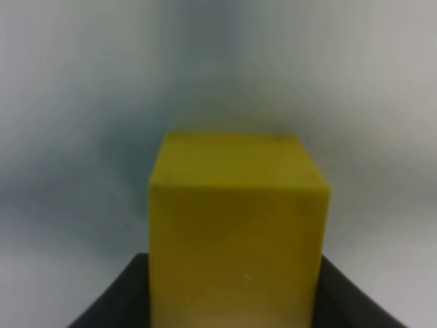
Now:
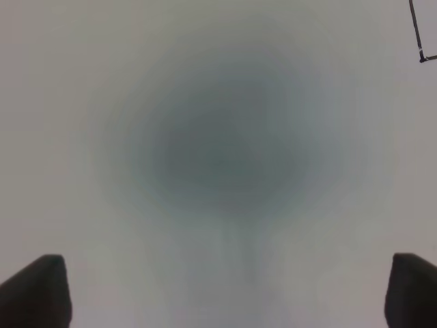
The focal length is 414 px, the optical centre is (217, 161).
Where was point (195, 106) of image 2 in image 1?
out of view
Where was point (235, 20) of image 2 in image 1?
out of view
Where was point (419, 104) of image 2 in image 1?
out of view
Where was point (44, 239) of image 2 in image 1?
out of view
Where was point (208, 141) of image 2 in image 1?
out of view
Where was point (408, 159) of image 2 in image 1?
out of view
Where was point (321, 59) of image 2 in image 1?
out of view
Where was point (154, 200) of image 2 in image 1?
out of view
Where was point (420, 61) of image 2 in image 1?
out of view
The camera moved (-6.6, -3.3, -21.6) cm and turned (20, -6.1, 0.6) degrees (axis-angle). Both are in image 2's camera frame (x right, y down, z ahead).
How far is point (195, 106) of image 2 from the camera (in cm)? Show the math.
In image 1: out of view, so can't triangulate
Estimated depth: about 34.8 cm
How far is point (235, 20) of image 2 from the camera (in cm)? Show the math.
In image 1: out of view, so can't triangulate
Estimated depth: about 34.3 cm
